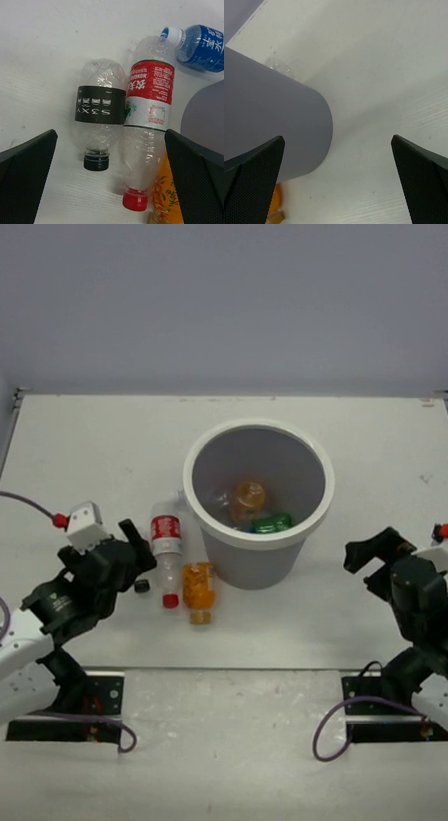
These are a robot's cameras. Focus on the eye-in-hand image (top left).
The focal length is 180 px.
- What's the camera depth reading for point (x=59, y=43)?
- 10.1 inches
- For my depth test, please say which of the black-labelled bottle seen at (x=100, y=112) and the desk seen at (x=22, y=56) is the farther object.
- the desk
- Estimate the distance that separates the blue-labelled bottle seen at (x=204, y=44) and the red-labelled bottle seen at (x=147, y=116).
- 5.7 inches
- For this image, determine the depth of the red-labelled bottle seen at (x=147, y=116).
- 8.6 inches
